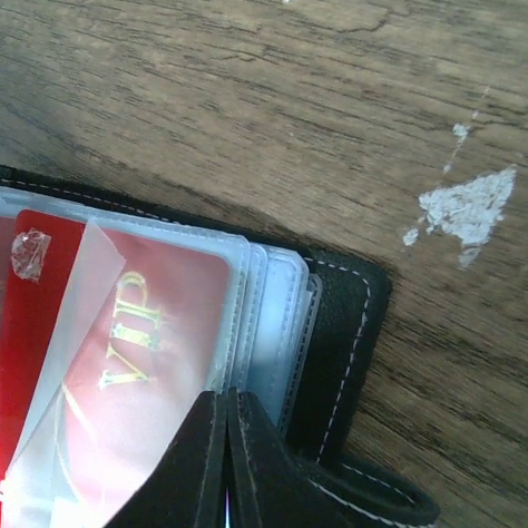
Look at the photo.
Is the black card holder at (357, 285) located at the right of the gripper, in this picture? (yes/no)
Yes
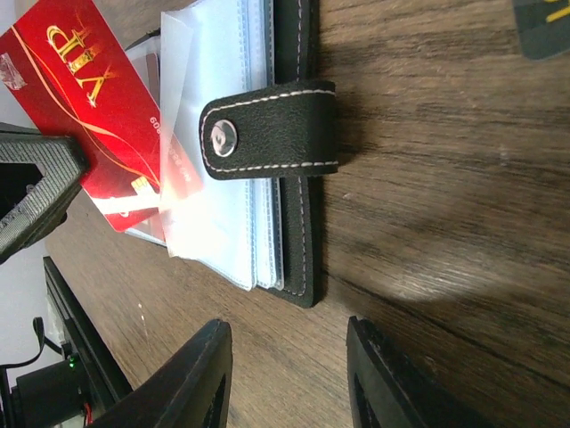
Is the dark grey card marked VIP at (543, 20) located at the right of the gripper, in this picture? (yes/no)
Yes
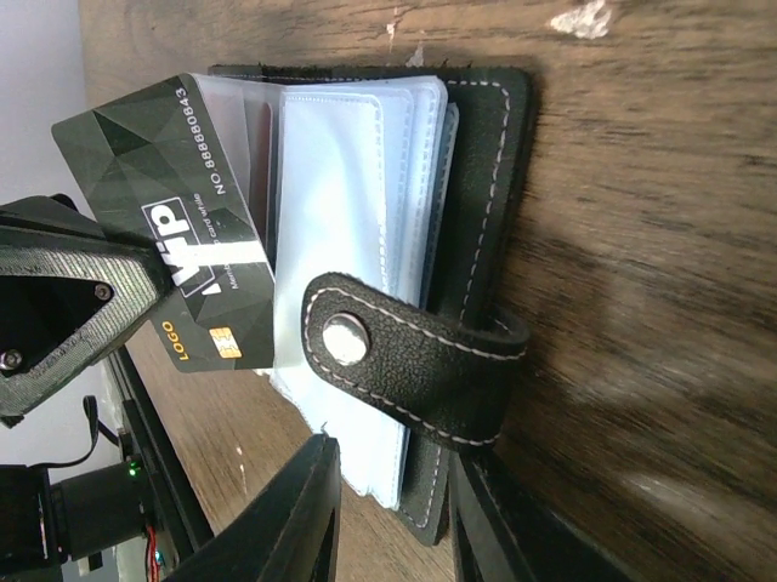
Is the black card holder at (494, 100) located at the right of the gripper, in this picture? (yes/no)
Yes
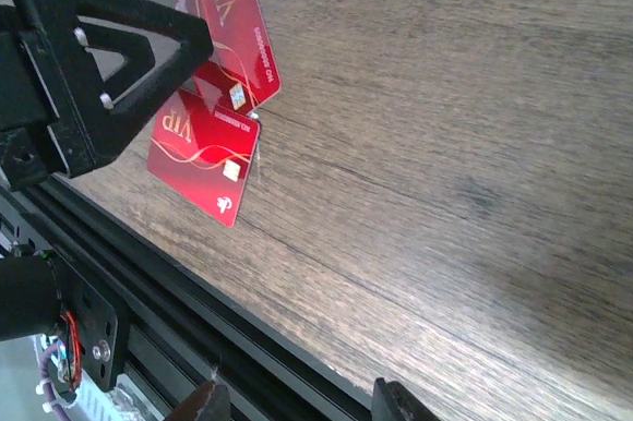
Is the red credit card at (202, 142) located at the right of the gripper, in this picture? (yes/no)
No
